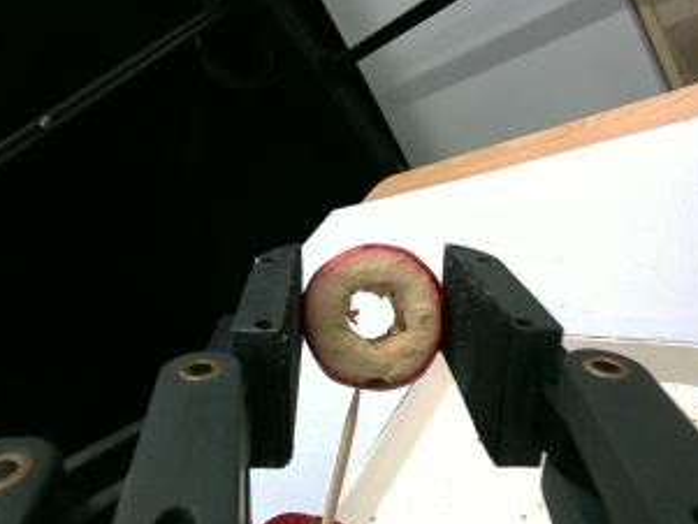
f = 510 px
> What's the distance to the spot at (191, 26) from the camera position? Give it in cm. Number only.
118
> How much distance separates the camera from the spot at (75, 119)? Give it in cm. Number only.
105
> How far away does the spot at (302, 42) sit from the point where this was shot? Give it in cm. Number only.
131
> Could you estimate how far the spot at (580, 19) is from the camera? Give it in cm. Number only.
135
